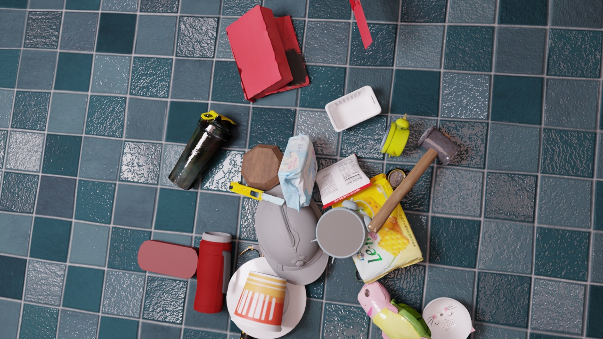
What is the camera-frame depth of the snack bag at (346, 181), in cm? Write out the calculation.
Edges: (321, 200), (368, 176)
Physical span across the line of sight ≈ 13.2 cm
Span in pixels = sqrt((368 - 321)^2 + (200 - 176)^2) = 53 px
Focal length ≈ 430 px
Depth = focal length * physical span / span in pixels = 430 * 13.2 / 53 = 107.1 cm
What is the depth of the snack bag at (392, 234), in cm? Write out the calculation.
Edges: (371, 178), (409, 266)
Physical span across the line of sight ≈ 23.9 cm
Span in pixels = sqrt((409 - 371)^2 + (266 - 178)^2) = 96 px
Depth = focal length * physical span / span in pixels = 430 * 23.9 / 96 = 107.1 cm
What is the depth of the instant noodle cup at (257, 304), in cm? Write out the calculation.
Edges: (266, 274), (253, 327)
Physical span across the line of sight ≈ 13.4 cm
Span in pixels = sqrt((266 - 253)^2 + (327 - 274)^2) = 55 px
Depth = focal length * physical span / span in pixels = 430 * 13.4 / 55 = 104.8 cm
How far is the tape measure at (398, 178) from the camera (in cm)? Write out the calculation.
Edges: (408, 171), (393, 189)
Physical span across the line of sight ≈ 6.0 cm
Span in pixels = sqrt((408 - 393)^2 + (189 - 171)^2) = 23 px
Depth = focal length * physical span / span in pixels = 430 * 6.0 / 23 = 112.2 cm
